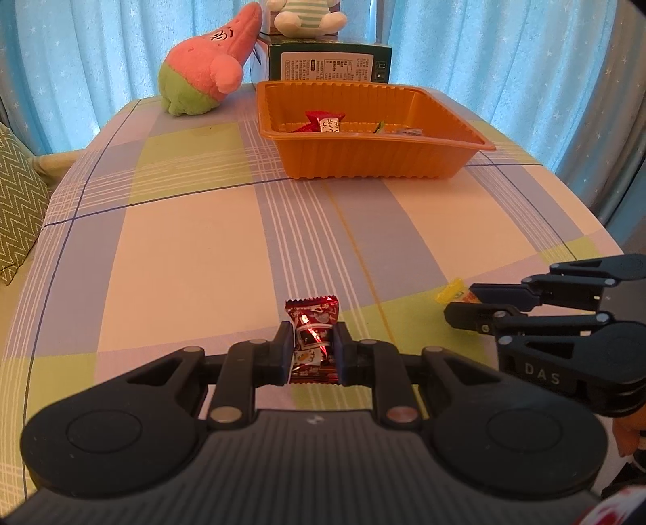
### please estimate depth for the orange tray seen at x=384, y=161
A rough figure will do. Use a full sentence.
Looking through the camera, the orange tray seen at x=384, y=161 is about 31 cm away.

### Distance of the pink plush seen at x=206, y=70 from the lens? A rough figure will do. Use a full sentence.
The pink plush seen at x=206, y=70 appears at a camera distance of 39 cm.

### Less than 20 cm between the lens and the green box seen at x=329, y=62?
no

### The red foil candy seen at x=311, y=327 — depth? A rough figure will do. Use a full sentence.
The distance between the lens and the red foil candy seen at x=311, y=327 is 15 cm.

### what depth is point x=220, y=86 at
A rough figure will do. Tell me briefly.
Along the camera's viewing axis, point x=220, y=86 is 39 cm out.

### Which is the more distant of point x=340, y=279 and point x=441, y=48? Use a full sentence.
In terms of distance to the camera, between point x=340, y=279 and point x=441, y=48 the larger belongs to point x=441, y=48.

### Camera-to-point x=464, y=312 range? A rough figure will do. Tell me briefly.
Looking through the camera, point x=464, y=312 is about 18 cm away.

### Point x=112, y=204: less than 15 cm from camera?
no

